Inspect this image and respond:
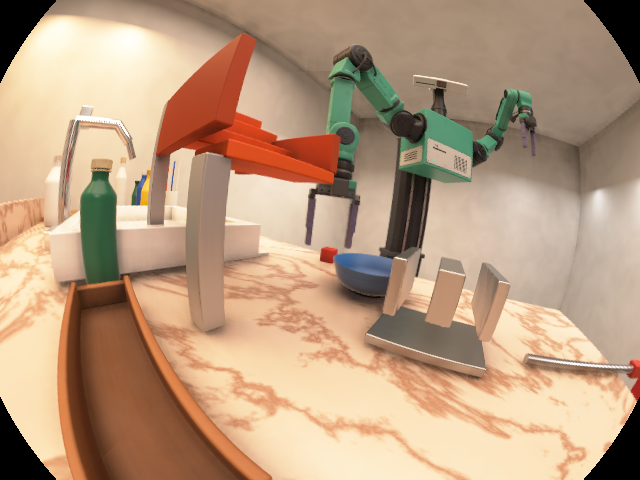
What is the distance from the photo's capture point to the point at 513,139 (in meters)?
1.86

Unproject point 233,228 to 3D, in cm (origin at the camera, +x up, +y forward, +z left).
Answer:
(2.1, 36.5, 15.5)

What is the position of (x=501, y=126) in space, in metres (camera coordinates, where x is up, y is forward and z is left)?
(0.513, 0.626, -0.821)

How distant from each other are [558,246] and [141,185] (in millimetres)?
4230

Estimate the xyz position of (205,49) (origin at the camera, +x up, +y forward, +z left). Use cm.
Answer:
(146.6, 101.5, 88.1)

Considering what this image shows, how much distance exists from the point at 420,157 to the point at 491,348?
1.978ft

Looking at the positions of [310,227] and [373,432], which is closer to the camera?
[373,432]

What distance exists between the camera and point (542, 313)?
0.23 metres

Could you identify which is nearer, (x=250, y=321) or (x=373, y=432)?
(x=373, y=432)

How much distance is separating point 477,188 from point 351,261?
2.91 m

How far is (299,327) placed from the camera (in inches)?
7.92

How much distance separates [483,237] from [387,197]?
152.0 centimetres

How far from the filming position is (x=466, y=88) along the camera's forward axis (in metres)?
0.53

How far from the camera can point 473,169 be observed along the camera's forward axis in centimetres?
228.7

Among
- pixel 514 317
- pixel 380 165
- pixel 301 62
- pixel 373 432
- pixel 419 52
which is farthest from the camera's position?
pixel 380 165

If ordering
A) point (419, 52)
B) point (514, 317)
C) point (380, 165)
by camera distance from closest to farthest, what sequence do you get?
point (514, 317) < point (419, 52) < point (380, 165)

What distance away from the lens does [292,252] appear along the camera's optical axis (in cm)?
51.9

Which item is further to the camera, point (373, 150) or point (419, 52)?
point (373, 150)

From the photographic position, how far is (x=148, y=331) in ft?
0.31

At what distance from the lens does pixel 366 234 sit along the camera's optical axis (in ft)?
10.72

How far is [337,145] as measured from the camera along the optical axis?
26.6 cm

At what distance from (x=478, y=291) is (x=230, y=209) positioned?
1764 millimetres

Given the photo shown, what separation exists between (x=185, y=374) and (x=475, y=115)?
3.38 meters
